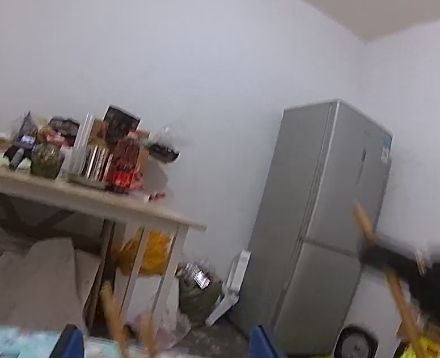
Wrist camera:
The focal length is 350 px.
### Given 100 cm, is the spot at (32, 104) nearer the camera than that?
No

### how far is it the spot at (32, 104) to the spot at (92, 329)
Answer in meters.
About 1.417 m

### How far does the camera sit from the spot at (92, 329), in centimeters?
About 148.9 cm

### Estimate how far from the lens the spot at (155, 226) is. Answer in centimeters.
About 96.9 cm

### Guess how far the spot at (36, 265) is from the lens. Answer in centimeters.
About 124.3 cm

